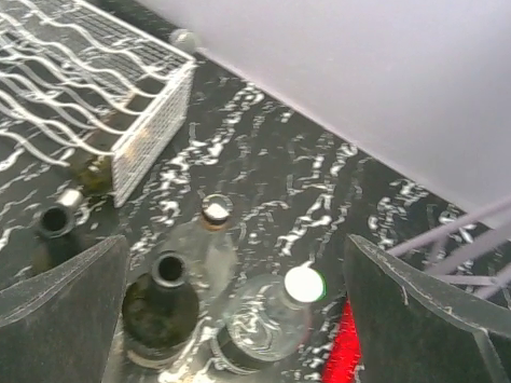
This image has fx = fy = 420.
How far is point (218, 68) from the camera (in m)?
0.833
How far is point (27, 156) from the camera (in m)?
0.644
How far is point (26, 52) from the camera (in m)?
0.745
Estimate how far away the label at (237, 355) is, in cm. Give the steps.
Physical size ~ 6.4 cm
Edges: (214, 338), (256, 370)
Size in pixels = sqrt((256 - 214)**2 + (370 - 338)**2) = 53 px
Distance from the camera = focal length * physical size / size in pixels = 420 * 6.4 / 53 = 50.7 cm
